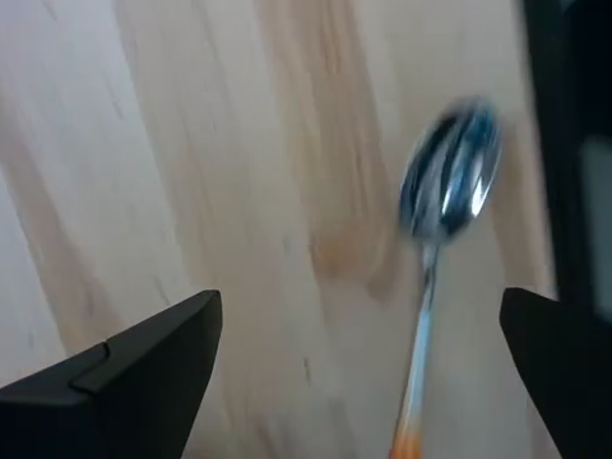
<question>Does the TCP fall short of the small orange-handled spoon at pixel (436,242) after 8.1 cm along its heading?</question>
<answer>No.</answer>
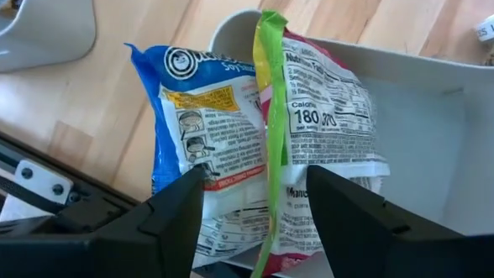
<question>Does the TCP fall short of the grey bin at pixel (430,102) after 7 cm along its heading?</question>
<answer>Yes.</answer>
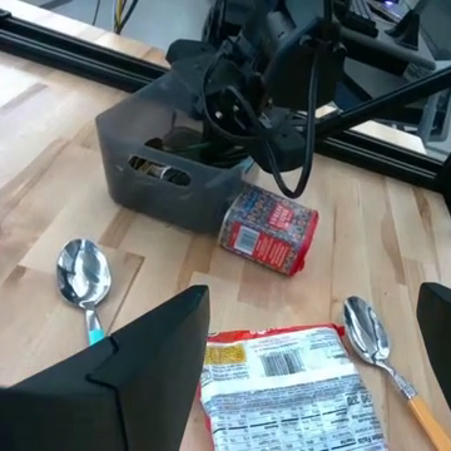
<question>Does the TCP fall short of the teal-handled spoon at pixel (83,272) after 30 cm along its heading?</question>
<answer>No.</answer>
